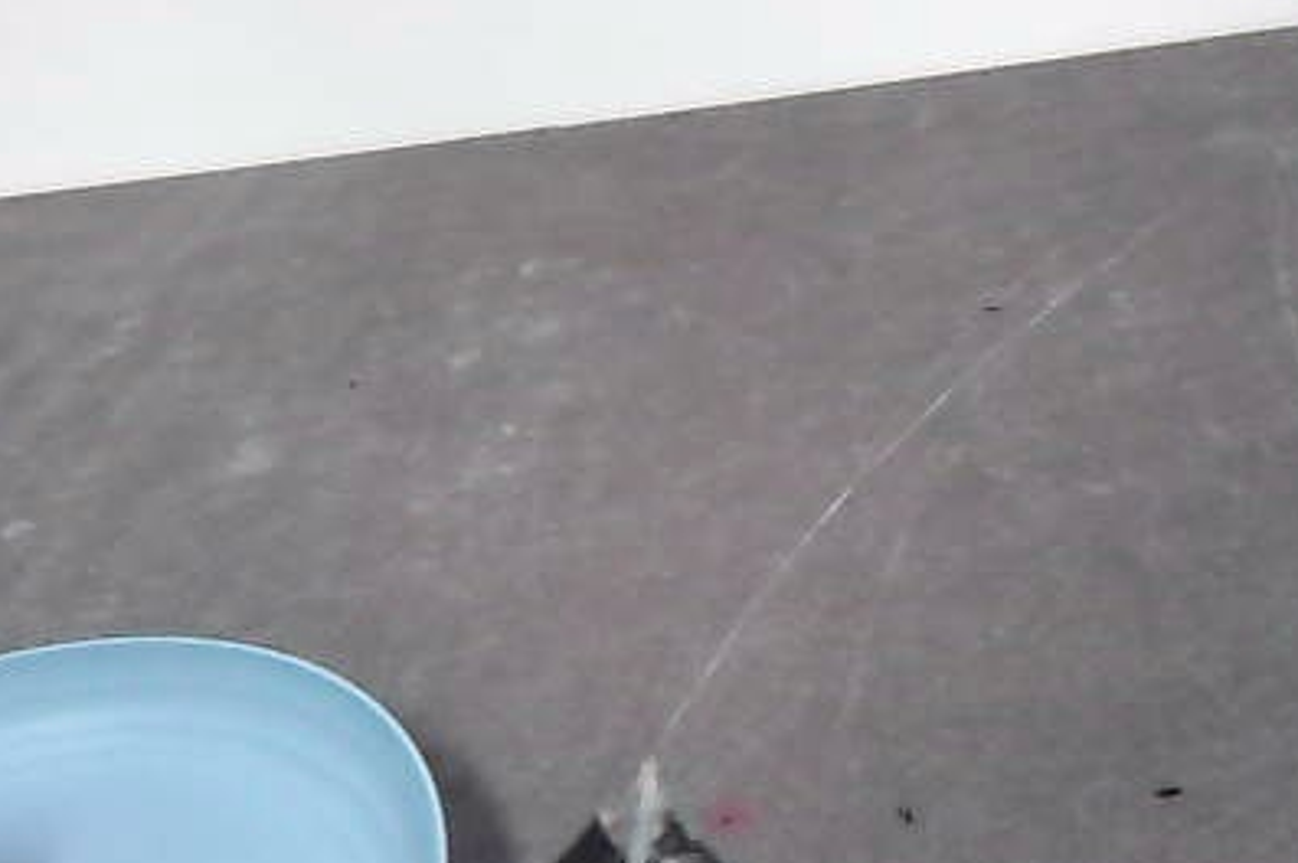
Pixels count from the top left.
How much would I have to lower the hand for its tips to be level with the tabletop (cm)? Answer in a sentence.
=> The tips are 12.2 cm up.
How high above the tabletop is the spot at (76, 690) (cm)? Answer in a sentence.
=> It's 1.8 cm up.
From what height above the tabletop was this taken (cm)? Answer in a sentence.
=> It's 21.6 cm up.
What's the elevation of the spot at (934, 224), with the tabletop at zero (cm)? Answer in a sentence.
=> It's 0.0 cm up.
